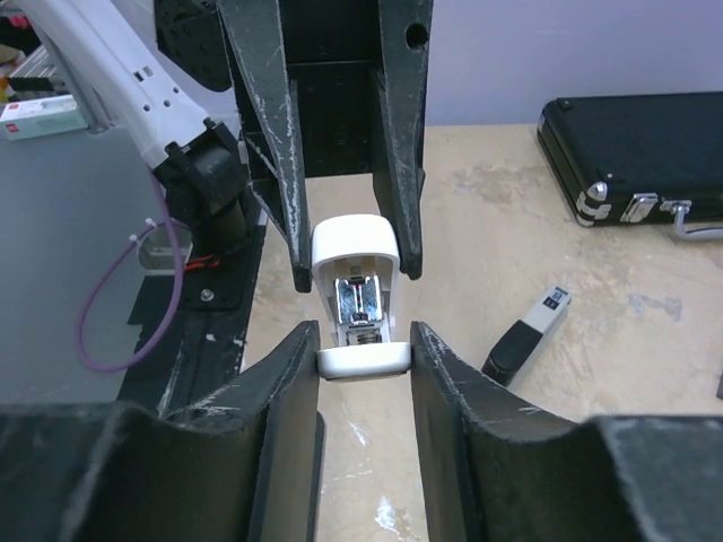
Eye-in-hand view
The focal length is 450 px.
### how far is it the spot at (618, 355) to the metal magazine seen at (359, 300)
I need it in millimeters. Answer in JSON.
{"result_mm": 395}

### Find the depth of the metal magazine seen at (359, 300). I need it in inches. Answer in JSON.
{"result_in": 5.4}

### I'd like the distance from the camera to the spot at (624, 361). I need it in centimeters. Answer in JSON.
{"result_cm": 43.2}

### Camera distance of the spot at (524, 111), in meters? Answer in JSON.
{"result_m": 0.706}

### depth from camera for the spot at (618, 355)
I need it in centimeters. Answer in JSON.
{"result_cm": 43.6}

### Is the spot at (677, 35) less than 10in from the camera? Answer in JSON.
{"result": false}

